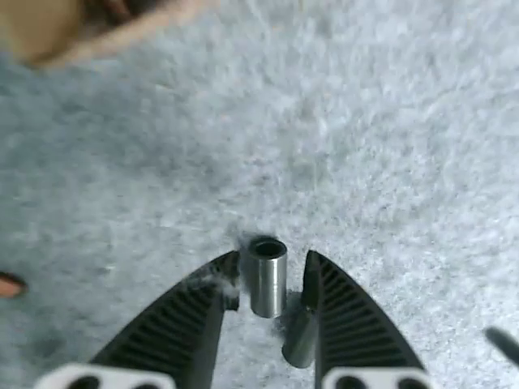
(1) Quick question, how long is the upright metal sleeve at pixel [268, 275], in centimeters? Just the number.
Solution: 4
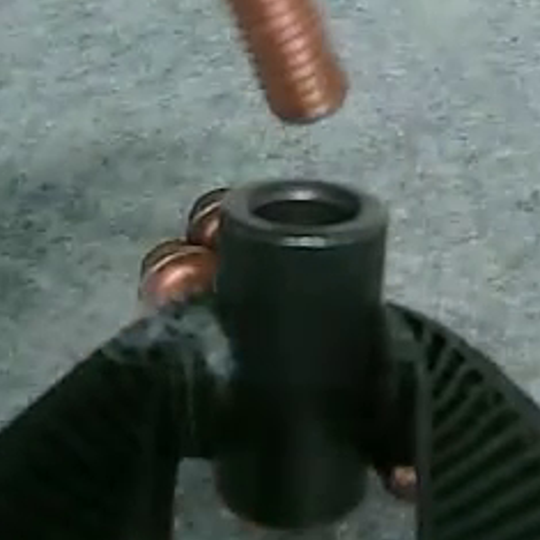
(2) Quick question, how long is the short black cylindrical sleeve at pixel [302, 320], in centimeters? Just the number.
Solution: 4
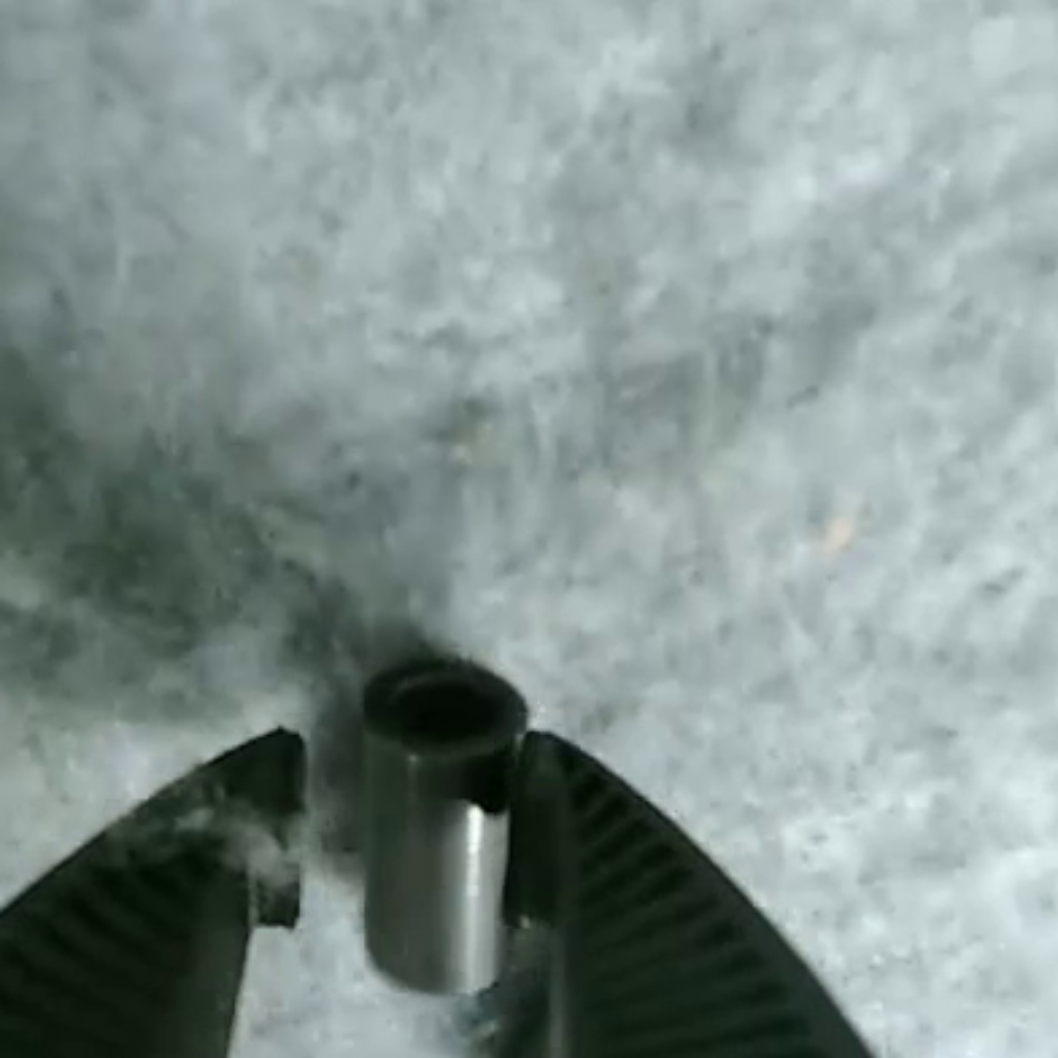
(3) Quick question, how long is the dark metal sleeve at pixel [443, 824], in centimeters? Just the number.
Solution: 3
